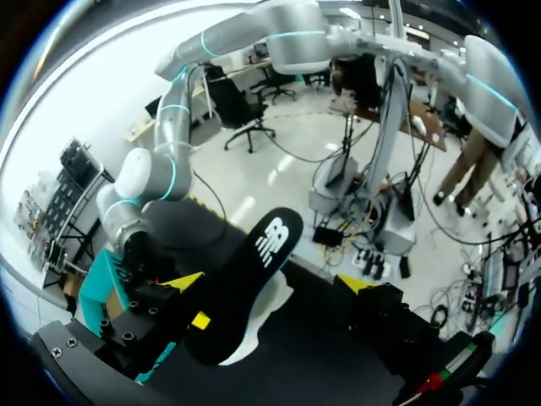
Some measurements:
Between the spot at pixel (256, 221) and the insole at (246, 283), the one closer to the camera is the insole at (246, 283).
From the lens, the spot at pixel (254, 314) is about 318 millimetres away.
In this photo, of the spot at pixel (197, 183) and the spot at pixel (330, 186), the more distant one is the spot at pixel (197, 183).
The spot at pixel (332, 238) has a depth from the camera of 1128 millimetres.
